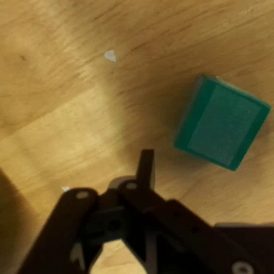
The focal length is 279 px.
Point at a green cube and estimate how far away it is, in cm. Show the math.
Pixel: (223, 124)
Endpoints: (206, 160), (237, 88)
Span in the image = sqrt((237 - 206)^2 + (160 - 88)^2) = 78 px
Actual span: about 4.1 cm
Depth = focal length * actual span / span in the image = 279 * 4.1 / 78 = 14.7 cm
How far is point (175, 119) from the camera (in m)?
0.17
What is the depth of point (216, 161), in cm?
15.0
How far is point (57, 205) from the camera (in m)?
0.10
